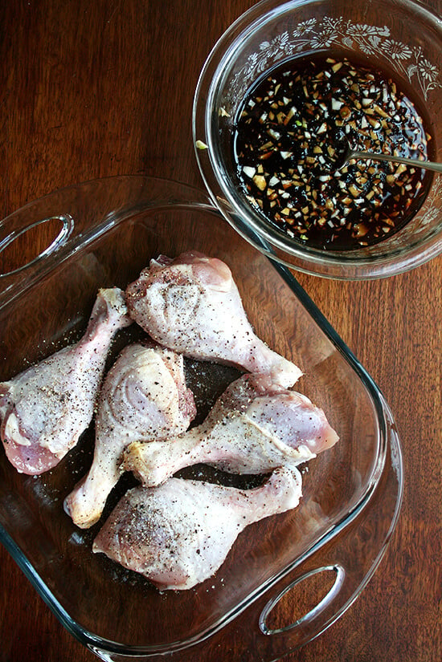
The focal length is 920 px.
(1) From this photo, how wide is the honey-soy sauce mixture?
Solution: A grasp on the honey-soy sauce mixture requires a jaw opening of about 0.120 meters.
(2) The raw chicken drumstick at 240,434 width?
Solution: The breadth of the raw chicken drumstick at 240,434 is about 0.055 meters.
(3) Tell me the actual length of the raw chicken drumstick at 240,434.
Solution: At full length, the raw chicken drumstick at 240,434 measures close to 0.127 meters.
